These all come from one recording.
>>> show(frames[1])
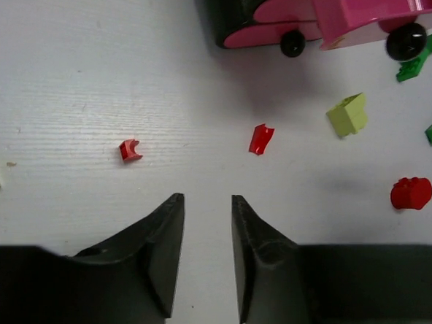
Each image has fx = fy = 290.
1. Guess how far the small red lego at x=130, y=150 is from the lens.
The distance between the lens and the small red lego at x=130, y=150 is 26.1 centimeters.
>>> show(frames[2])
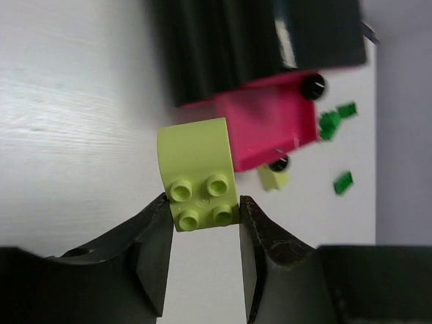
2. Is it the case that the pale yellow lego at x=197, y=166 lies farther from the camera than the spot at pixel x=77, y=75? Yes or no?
No
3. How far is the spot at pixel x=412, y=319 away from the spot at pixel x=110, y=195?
Measured in 3D, the distance from the spot at pixel x=412, y=319 to the spot at pixel x=110, y=195 is 32.6 centimeters.
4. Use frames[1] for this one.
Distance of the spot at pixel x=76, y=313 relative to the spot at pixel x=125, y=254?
The distance of the spot at pixel x=125, y=254 from the spot at pixel x=76, y=313 is about 2.6 centimeters.
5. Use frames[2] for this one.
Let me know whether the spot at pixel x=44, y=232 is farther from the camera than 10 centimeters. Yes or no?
Yes
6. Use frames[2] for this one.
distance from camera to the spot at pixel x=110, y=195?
The camera sees the spot at pixel x=110, y=195 at a depth of 32.2 centimeters.
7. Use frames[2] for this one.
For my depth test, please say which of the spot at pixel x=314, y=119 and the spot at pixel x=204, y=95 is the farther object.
Of the spot at pixel x=314, y=119 and the spot at pixel x=204, y=95, the one farther from the camera is the spot at pixel x=314, y=119.
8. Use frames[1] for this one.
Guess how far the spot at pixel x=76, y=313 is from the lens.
By my estimate, the spot at pixel x=76, y=313 is 4.6 centimeters from the camera.
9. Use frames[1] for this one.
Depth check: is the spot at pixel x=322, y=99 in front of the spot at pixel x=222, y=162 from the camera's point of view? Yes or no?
No
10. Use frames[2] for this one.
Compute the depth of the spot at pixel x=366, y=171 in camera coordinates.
The camera's distance to the spot at pixel x=366, y=171 comes out to 73.9 centimeters.
